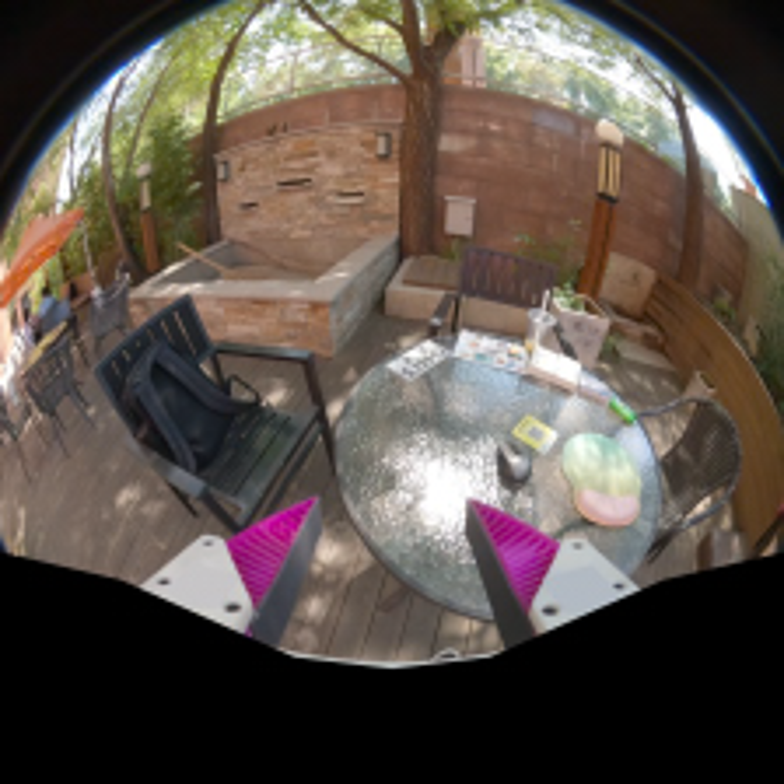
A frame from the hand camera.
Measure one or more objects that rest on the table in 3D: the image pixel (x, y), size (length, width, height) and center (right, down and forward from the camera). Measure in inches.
black computer mouse: [516, 463], [3.3, 2.0, 1.2], [9.1, 5.3, 21.3] in

